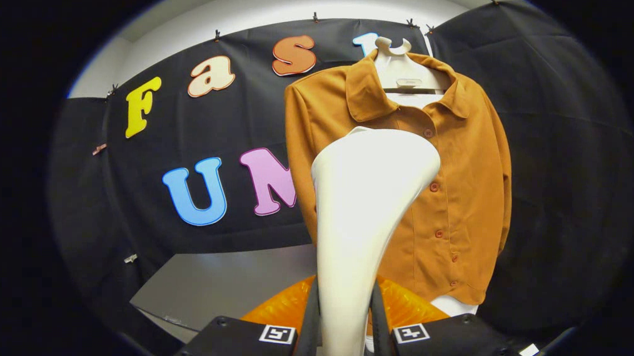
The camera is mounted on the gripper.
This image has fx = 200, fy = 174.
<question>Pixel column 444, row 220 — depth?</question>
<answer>Approx. 30.7 centimetres.</answer>
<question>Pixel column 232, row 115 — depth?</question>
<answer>Approx. 80.2 centimetres.</answer>
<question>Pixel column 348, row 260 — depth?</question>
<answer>Approx. 11.2 centimetres.</answer>
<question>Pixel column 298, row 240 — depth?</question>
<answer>Approx. 90.4 centimetres.</answer>
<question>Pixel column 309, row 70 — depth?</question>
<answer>Approx. 80.2 centimetres.</answer>
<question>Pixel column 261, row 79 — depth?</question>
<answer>Approx. 78.7 centimetres.</answer>
